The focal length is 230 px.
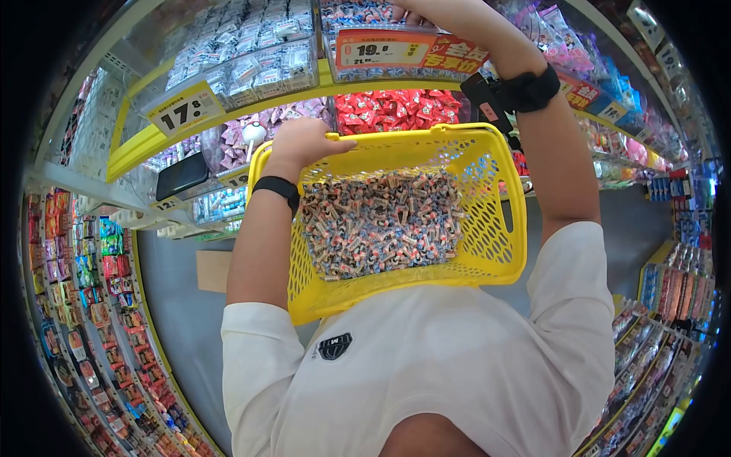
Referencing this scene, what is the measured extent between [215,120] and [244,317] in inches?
8.84

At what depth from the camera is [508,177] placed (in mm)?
389

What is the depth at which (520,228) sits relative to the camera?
0.386 metres

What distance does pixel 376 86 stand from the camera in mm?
256

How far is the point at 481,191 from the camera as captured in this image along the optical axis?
0.485 meters

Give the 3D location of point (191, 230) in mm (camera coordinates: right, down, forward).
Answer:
(-764, -29, 754)

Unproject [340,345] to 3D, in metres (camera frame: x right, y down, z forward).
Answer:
(-0.034, 0.110, 0.217)

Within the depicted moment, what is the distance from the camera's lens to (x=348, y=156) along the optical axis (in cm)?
41.3

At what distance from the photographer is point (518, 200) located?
15.13 inches

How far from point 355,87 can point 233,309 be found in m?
0.302

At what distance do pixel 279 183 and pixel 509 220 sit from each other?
16.61 inches

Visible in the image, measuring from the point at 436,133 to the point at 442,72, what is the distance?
13.3 cm

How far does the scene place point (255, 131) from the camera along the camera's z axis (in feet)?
1.167

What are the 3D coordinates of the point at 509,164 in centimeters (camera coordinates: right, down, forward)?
(26.1, -14.0, 38.0)

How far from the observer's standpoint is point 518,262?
0.394m

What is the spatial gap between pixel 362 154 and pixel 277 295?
286 mm

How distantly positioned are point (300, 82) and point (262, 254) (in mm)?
209

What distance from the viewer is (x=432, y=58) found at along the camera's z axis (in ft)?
0.671
